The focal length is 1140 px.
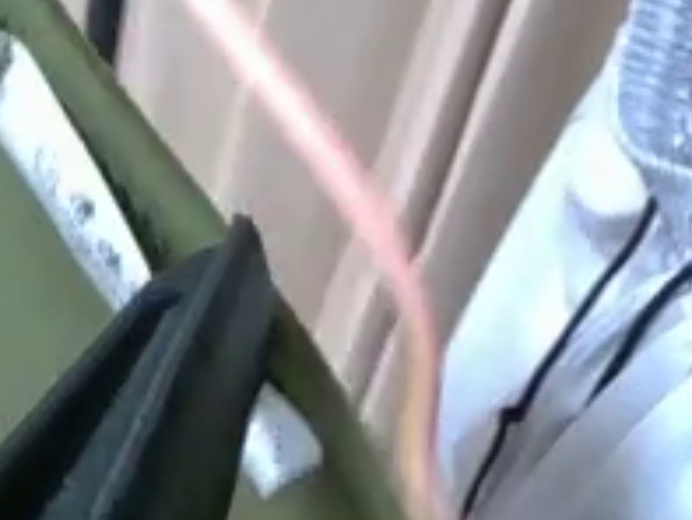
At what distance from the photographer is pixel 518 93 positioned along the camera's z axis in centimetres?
78.5

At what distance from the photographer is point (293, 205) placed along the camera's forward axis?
1004 mm

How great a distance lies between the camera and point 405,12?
81.4 cm

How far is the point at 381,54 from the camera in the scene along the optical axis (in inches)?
33.03

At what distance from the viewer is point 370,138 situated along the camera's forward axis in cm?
89.0

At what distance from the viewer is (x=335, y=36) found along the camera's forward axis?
83.4 cm

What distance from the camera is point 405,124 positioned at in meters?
0.864

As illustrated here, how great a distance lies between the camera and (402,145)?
0.875m

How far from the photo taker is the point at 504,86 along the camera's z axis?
2.593 feet
